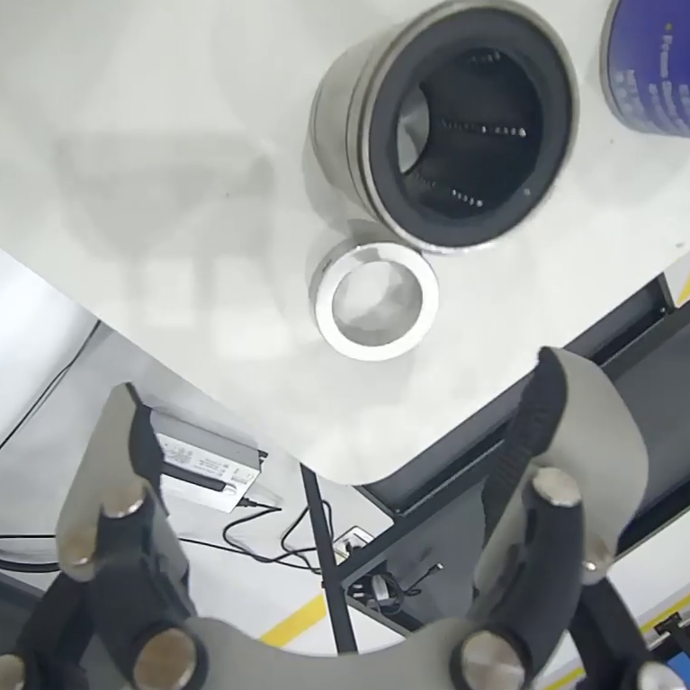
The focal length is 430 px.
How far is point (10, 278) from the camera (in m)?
0.379
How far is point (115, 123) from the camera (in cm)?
13.4
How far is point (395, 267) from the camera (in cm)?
17.6
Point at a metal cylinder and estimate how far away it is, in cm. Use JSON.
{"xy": [443, 124], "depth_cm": 14.0}
